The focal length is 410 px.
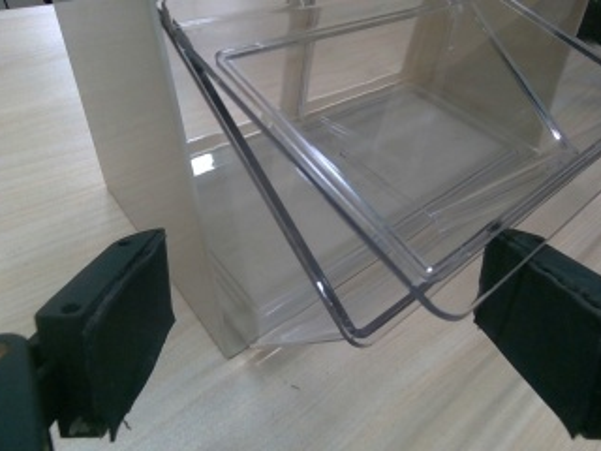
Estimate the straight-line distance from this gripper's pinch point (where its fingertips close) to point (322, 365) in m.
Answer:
0.08

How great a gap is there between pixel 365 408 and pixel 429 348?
0.04m

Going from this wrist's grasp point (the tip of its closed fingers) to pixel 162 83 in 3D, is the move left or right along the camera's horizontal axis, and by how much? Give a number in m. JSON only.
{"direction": "left", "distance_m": 0.042}

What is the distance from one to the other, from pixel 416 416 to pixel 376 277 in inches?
2.63

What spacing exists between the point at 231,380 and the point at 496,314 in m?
0.11

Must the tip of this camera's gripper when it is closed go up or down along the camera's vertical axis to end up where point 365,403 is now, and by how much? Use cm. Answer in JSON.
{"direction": "down", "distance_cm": 6.3}

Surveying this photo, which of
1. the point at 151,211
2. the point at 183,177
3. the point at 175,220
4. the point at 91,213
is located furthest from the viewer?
the point at 91,213

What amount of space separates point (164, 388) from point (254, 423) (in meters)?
0.04

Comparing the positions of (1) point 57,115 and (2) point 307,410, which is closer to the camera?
(2) point 307,410

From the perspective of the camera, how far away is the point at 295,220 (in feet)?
0.74

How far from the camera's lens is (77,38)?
15.3 cm

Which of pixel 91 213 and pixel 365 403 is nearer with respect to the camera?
pixel 365 403

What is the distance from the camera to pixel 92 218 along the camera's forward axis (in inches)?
8.16

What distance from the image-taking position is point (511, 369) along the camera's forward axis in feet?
0.59

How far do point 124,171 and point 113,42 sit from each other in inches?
2.58

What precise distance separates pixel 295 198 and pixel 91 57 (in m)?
0.12

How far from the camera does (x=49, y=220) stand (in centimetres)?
20.3

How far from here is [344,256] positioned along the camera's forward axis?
212 millimetres

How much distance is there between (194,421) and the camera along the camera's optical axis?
0.15m

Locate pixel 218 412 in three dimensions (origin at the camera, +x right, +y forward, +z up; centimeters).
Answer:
(-3.1, 15.2, -7.0)

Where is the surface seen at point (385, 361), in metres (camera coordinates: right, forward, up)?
(0.036, 0.176, -0.058)

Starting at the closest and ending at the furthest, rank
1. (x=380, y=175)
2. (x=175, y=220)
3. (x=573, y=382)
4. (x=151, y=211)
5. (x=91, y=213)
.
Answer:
(x=573, y=382) → (x=175, y=220) → (x=151, y=211) → (x=91, y=213) → (x=380, y=175)

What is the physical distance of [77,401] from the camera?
0.06m

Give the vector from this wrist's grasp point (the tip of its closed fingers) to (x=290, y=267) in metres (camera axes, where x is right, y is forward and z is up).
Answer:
(-0.010, 0.088, -0.013)

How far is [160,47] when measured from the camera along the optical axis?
103mm

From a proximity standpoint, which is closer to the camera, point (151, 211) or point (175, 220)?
point (175, 220)

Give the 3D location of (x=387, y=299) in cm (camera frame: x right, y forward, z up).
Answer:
(4.2, 19.8, -3.6)
